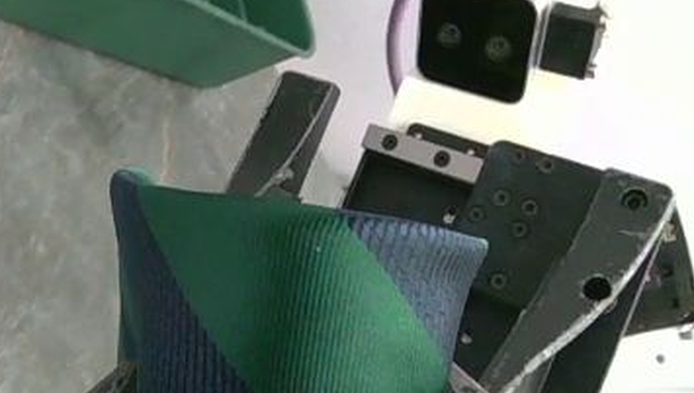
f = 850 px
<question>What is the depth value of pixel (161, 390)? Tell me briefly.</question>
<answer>That's 10.9cm.</answer>
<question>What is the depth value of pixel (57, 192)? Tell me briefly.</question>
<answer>That's 44.7cm.</answer>
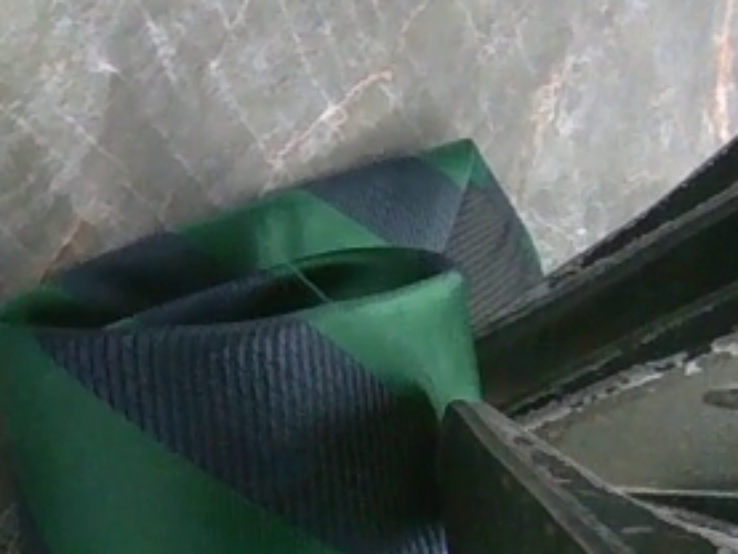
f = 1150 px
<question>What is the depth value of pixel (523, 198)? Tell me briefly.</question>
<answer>That's 28.2cm.</answer>
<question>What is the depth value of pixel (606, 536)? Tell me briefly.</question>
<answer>That's 10.3cm.</answer>
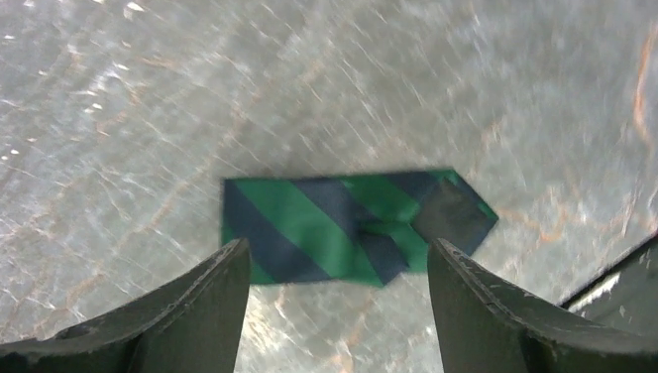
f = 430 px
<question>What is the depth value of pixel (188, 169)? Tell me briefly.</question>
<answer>That's 28.8cm.</answer>
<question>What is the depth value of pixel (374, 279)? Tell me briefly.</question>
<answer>That's 27.0cm.</answer>
